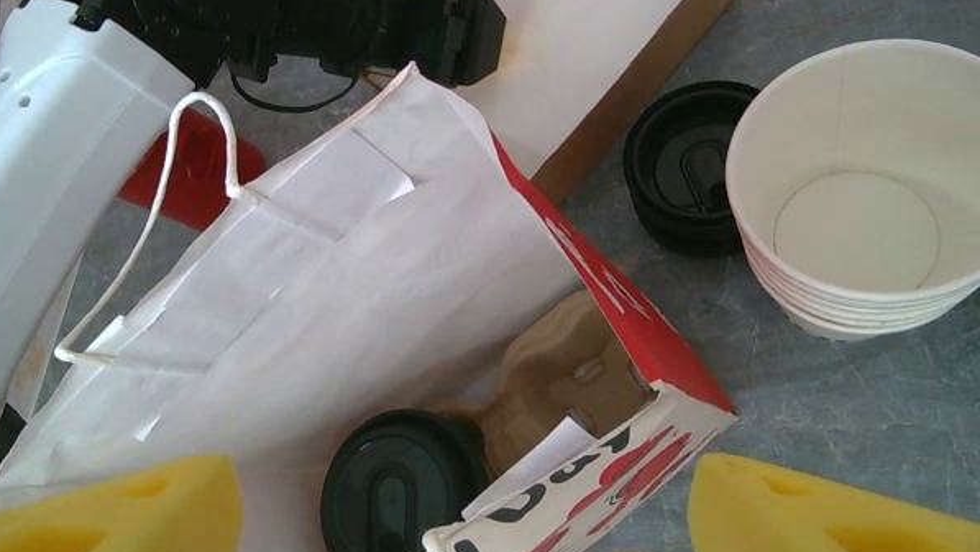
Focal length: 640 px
1. Should the end effector go left or right so it's aligned with the bag located at (365, 283)? Format: JSON
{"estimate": "left"}
2. Distance from the jaw tips to the bag located at (365, 283) along the approach axis, in metres? A rough figure will do. Format: JSON
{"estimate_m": 0.16}
